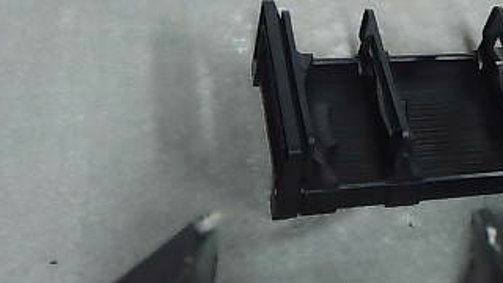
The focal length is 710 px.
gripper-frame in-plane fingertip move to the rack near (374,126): right 0.7 inches, down 5.8 inches
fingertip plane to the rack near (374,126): 13.8 inches
